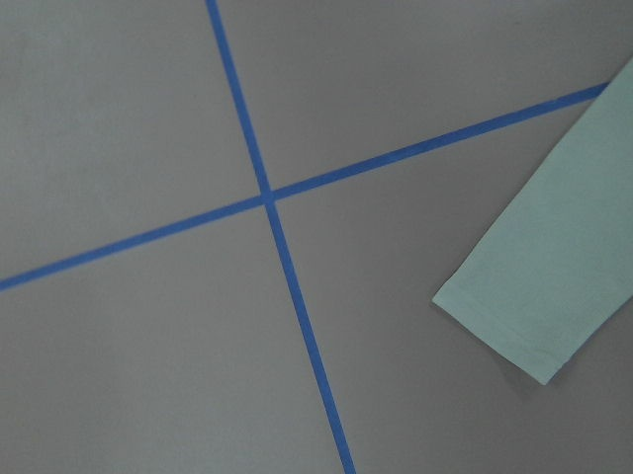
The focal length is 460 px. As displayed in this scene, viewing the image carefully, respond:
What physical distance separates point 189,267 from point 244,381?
4.70 inches

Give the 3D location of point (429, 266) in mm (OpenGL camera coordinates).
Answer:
(101, -24, -411)

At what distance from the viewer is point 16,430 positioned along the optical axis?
1.493 ft

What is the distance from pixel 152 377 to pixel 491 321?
317mm

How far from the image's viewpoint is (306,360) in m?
0.422

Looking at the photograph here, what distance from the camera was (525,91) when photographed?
1.324 ft

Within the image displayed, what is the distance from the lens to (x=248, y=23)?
0.433 metres

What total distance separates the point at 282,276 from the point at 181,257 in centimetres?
9.9

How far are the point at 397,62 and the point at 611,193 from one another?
0.218 m

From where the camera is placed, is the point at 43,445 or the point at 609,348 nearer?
the point at 609,348

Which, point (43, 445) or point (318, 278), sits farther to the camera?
point (43, 445)

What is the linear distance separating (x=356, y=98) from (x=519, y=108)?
144 millimetres

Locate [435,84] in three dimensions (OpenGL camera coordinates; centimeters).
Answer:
(10.6, 13.9, -41.2)

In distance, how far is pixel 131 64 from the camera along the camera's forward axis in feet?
1.461

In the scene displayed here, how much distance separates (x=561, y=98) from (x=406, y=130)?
0.136 m

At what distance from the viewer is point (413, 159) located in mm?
414

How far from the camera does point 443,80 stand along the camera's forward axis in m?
0.412

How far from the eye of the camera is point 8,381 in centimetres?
45.6

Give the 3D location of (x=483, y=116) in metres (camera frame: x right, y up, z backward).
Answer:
(0.147, 0.110, -0.408)

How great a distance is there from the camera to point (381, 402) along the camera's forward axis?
41.4 centimetres

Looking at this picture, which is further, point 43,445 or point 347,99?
point 43,445
